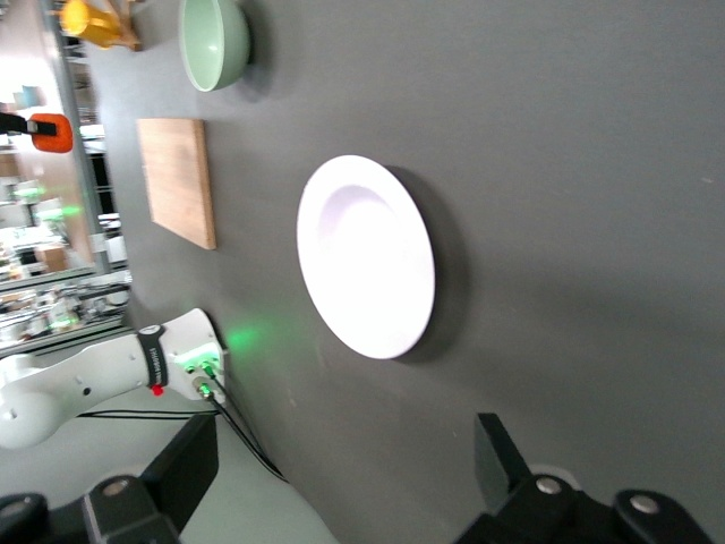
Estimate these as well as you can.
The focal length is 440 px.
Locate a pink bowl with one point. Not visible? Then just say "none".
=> none
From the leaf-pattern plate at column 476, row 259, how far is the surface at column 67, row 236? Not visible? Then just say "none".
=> none
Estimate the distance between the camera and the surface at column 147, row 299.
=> 51.8 inches.
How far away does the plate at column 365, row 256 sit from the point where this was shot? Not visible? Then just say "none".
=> 19.5 inches.
